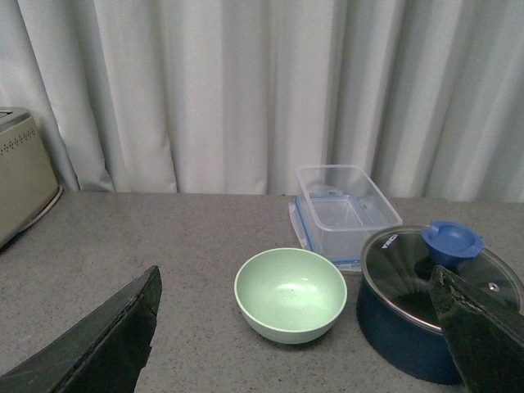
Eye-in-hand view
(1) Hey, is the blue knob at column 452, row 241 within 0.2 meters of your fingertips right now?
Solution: Nope
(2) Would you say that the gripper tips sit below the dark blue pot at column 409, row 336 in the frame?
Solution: Nope
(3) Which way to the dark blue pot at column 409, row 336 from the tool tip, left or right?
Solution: Right
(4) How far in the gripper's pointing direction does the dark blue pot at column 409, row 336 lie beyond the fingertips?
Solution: 137 millimeters
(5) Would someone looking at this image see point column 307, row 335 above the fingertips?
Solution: Nope
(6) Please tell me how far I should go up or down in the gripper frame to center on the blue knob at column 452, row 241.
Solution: Down 139 millimeters
